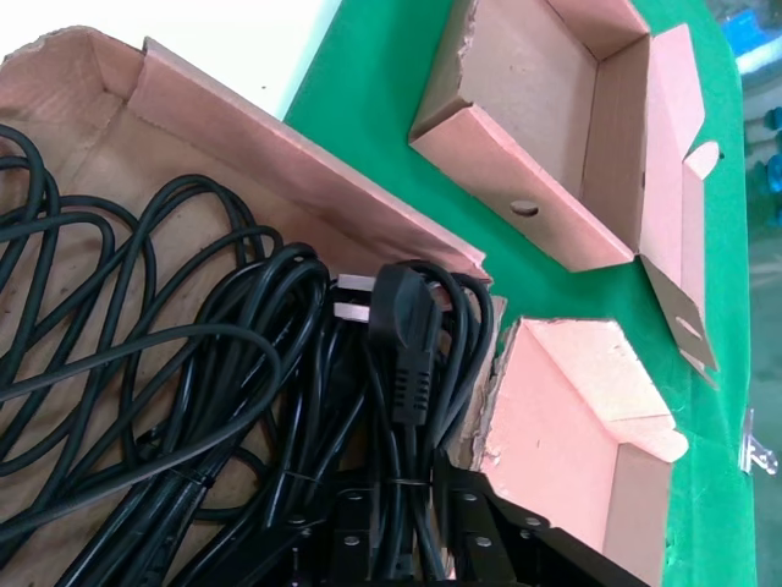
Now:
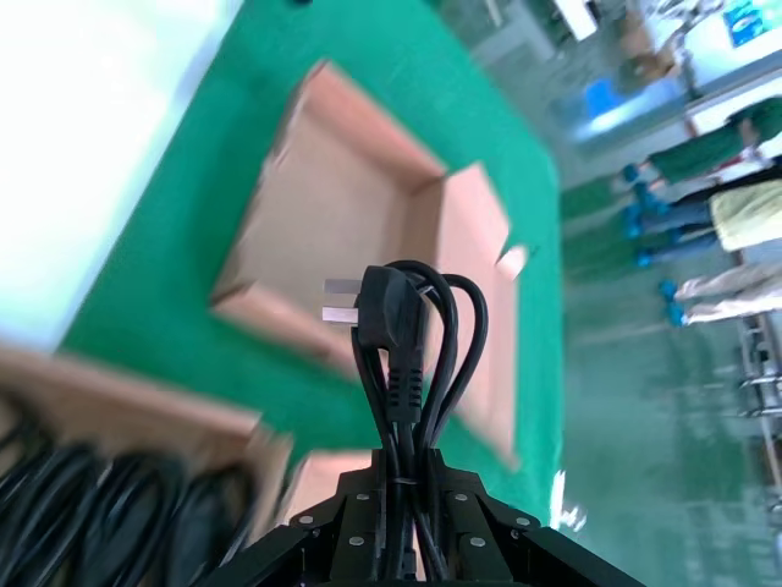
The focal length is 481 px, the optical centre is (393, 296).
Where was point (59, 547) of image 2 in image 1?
[290, 353]
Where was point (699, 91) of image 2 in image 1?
out of view
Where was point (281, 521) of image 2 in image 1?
[502, 381]
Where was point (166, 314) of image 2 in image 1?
[368, 142]
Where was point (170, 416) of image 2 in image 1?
[377, 251]
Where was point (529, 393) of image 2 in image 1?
[718, 311]
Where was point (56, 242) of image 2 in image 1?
[258, 45]
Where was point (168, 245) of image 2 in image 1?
[367, 66]
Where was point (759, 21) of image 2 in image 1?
out of view
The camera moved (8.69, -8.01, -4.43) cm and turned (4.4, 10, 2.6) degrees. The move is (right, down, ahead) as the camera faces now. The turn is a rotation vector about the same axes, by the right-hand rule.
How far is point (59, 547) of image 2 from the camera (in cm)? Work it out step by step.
Match in image 1: (290, 353)
Lens distortion: small
Corrected for the turn = (290, 353) rotated by (-4.4, -10, -2.6) degrees = (200, 402)
Disparity in y = 402 - 547 = -145 px
Pixels from centre = 402 - 296 = 106 px
Depth = (focal length * move down - pixels from centre * move ahead) / disparity = (481 * (-8.01) - 106 * (-4.43)) / (-145) = (-3852.81 - (-469.58)) / (-145) = -3383.23 / (-145) = 23.3 cm
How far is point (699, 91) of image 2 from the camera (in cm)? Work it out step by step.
Match in image 1: out of view, so can't triangulate
Estimated depth ≈ 494.9 cm
